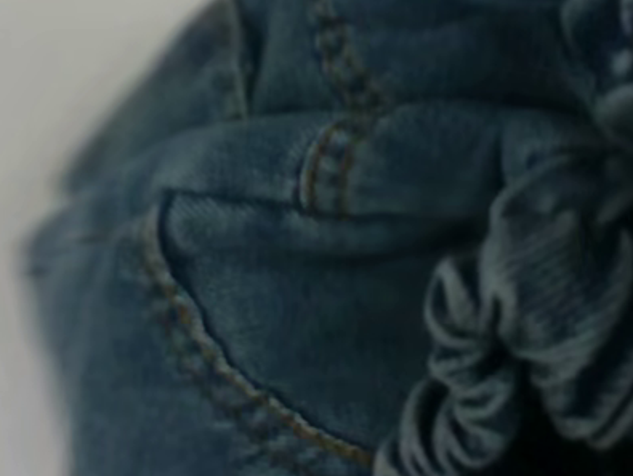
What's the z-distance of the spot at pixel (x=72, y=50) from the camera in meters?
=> 0.311 m
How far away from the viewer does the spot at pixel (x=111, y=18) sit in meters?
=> 0.314 m
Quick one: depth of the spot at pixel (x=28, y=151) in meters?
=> 0.301 m
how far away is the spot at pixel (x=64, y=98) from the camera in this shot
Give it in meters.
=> 0.306 m
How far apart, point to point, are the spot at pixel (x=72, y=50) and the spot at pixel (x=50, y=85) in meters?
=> 0.013 m
